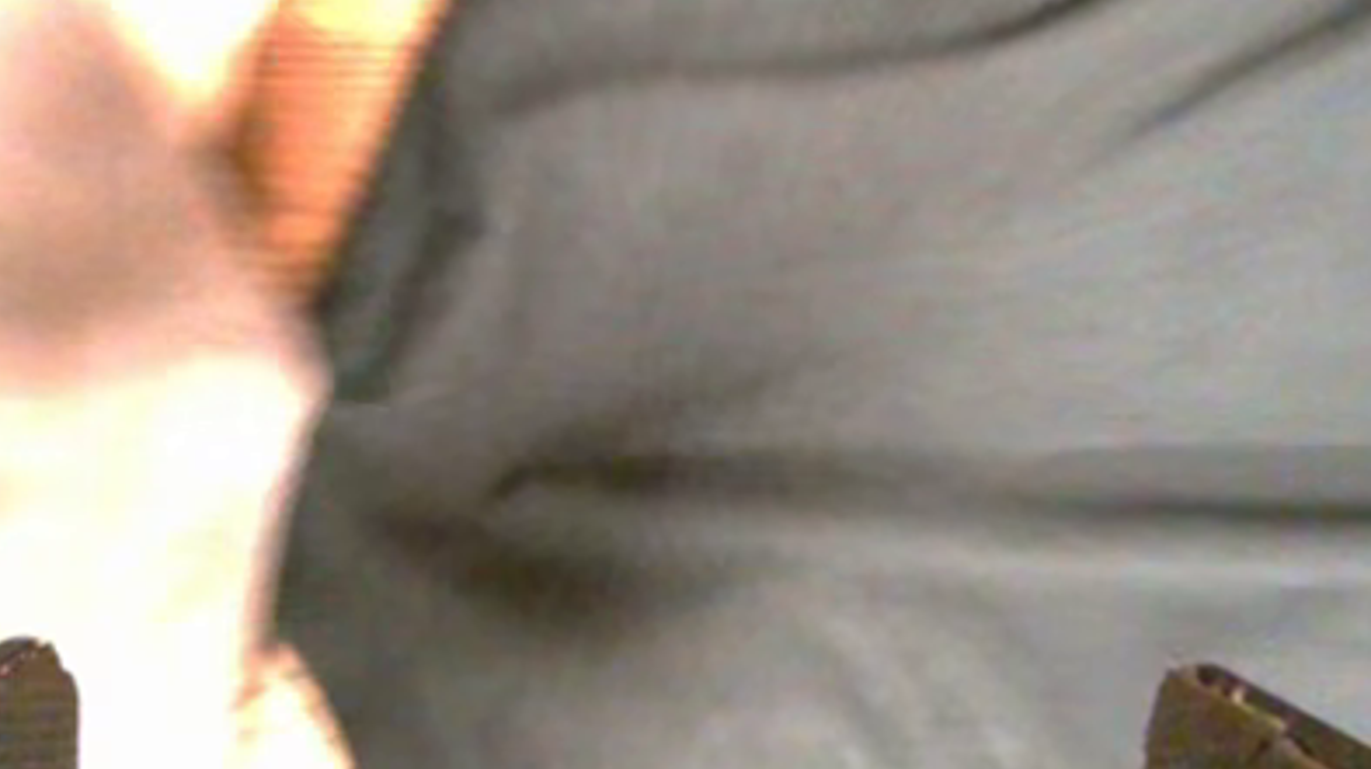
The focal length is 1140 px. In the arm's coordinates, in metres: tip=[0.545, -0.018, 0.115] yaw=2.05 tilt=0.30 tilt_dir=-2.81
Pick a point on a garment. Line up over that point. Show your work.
Garment: at (1024, 290)
Going straight down, the gripper lands at: (582, 388)
Offset right in the picture ≈ 0.083 m
Offset up in the picture ≈ 0.020 m
Picture right, in the arm's axes = (cos(yaw), sin(yaw)) = (cos(2.05), sin(2.05)) = (-0.461, 0.887)
Picture up, in the arm's axes = (-sin(yaw), cos(yaw)) = (-0.887, -0.461)
Move = offset right · picture right + offset up · picture up = 0.083 · (-0.461, 0.887) + 0.020 · (-0.887, -0.461) = (-0.056, 0.064) m
New position = tip + move = (0.545, -0.018) + (-0.056, 0.064) = (0.489, 0.046) m
Distance to move = √((-0.056)² + 0.064²) = 0.085 m
Lined up to begin with (within 0.02 m)? 0.085 ≥ 0.02, so no
